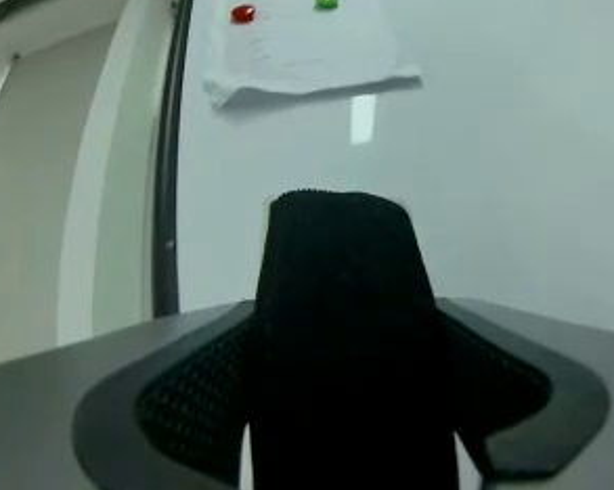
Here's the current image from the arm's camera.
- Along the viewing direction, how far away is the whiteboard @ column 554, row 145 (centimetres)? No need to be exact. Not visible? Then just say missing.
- 22 centimetres
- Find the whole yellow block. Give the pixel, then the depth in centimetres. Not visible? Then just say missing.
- missing
